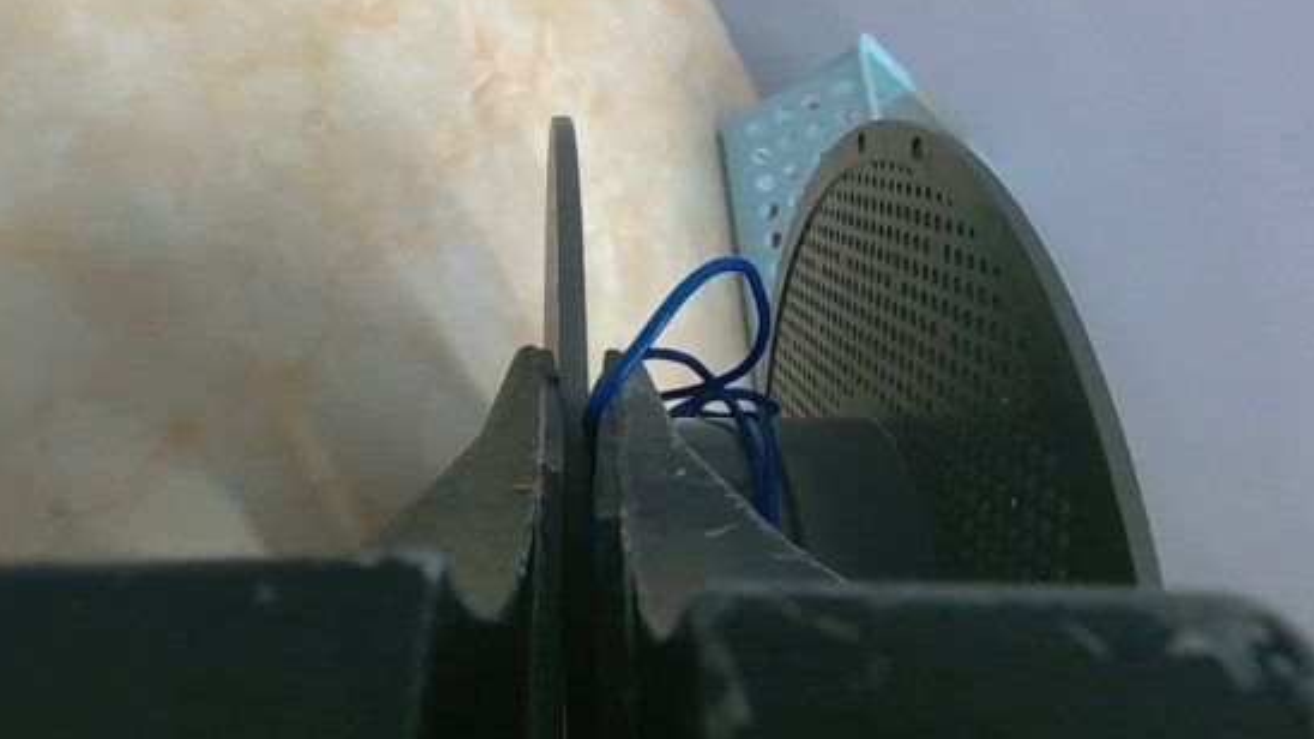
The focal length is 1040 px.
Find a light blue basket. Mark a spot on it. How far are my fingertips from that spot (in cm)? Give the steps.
Where the fingertips would meet: at (587, 379), depth ≈ 14.9 cm
Light blue basket: at (778, 137), depth ≈ 49.4 cm
Forward = object depth − fingertip depth = 49.4 − 14.9 = 34.5 cm
Right of the fingertips ≈ 9.1 cm
Down from the fingertips ≈ -7.0 cm
Total distance = √(forward² + right² + down²) = √(34.5² + 9.1² + (-7.0)²) = 36.4 cm
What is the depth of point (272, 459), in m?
0.26
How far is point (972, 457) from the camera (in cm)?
16.4
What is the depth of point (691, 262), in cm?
46.0
